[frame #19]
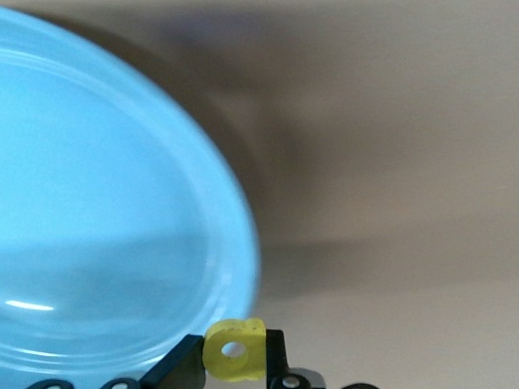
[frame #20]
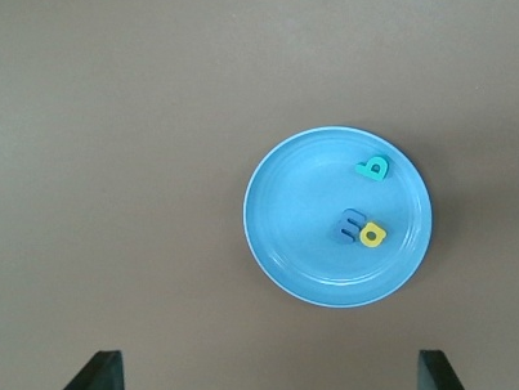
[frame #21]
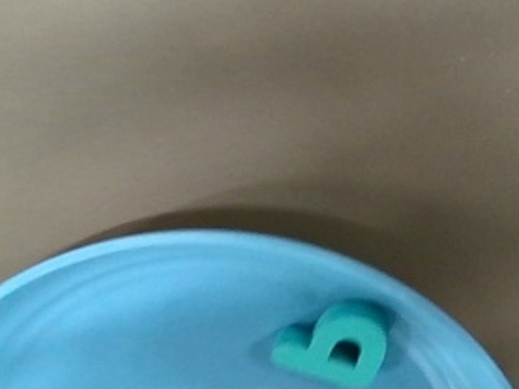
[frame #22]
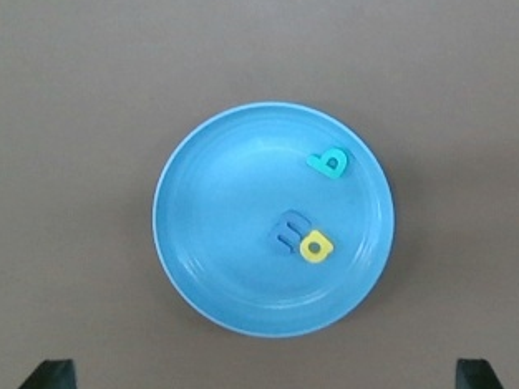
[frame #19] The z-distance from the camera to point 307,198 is 17 centimeters.
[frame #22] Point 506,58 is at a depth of 52 centimeters.
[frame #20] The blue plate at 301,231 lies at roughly 55 centimeters from the camera.
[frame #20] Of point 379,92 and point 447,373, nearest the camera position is point 447,373.
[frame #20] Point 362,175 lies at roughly 52 centimeters from the camera.
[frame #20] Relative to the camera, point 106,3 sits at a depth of 54 centimeters.
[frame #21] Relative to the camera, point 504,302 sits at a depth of 21 centimeters.
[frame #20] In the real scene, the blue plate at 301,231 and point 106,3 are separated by 32 centimeters, point to point.
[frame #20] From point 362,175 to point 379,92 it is 9 centimeters.
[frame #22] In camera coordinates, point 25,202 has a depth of 57 centimeters.
